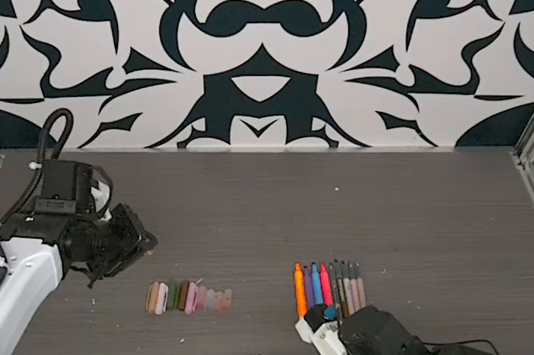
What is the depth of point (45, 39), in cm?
106.2
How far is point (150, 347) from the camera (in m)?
0.950
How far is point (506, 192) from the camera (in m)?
1.209
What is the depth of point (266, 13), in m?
1.022
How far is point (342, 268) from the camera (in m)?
1.029
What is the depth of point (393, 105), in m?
1.191
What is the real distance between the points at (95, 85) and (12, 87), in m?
0.171
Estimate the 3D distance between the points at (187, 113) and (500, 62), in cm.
63.5
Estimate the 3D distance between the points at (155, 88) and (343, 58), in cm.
37.9
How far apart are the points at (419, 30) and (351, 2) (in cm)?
14.7
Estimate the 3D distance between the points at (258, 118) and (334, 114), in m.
0.165
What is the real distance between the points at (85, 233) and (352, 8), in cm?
65.7
